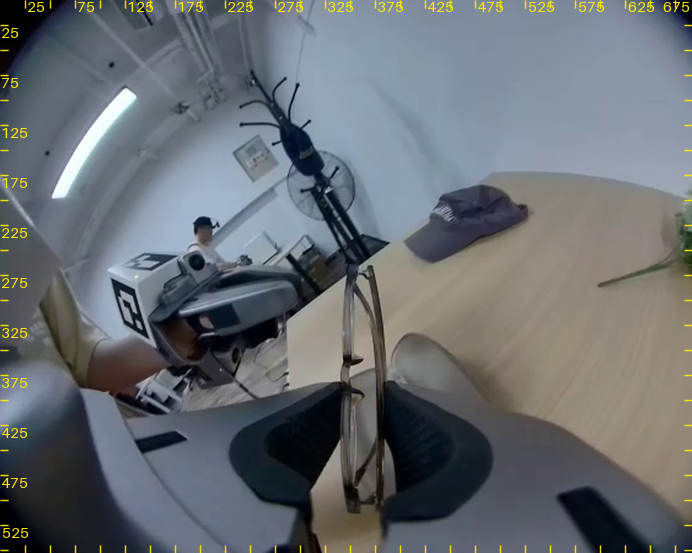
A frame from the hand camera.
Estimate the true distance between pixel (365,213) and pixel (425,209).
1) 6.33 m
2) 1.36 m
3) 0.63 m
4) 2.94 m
2)

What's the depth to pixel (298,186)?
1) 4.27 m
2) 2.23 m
2)

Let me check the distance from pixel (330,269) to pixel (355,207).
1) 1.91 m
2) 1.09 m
2)

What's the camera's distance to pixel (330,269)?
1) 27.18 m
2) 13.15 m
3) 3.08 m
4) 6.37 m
3)

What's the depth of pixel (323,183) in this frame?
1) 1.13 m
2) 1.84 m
1)

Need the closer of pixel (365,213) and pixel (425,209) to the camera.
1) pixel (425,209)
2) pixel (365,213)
1)

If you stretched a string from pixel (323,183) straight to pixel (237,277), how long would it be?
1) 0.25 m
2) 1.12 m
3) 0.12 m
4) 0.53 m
2)

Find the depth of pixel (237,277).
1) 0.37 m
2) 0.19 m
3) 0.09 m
2)

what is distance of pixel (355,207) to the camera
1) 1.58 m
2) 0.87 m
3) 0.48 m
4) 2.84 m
4)

